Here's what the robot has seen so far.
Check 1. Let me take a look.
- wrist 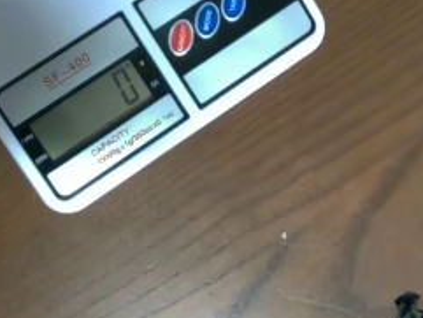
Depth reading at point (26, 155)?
In this image, the depth of point (26, 155) is roughly 23.3cm.
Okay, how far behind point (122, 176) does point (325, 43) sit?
Depth-wise, point (325, 43) exceeds point (122, 176) by 4.1cm.
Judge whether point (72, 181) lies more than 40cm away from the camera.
No.
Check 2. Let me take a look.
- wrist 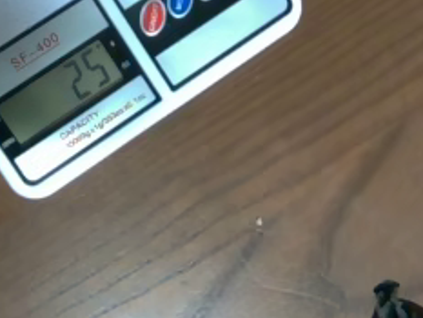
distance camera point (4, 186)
The camera depth at point (4, 186) is 24.7cm.
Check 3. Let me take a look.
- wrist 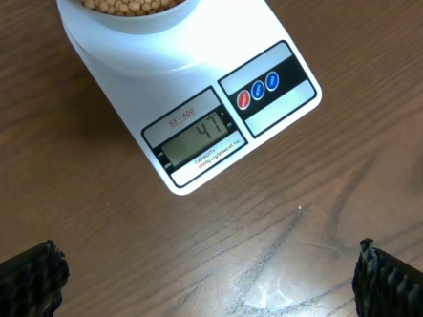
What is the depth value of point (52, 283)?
The estimated depth of point (52, 283) from the camera is 9.6cm.
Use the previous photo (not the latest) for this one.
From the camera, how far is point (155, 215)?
Seen from the camera, point (155, 215) lies at a depth of 26.5cm.
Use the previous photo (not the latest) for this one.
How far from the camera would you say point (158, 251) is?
Point (158, 251) lies at roughly 26.5cm from the camera.
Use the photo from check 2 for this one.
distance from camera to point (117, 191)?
The distance from the camera to point (117, 191) is 26.0cm.
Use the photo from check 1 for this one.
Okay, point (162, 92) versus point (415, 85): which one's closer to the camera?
Of the two, point (162, 92) and point (415, 85), the one nearest the camera is point (162, 92).
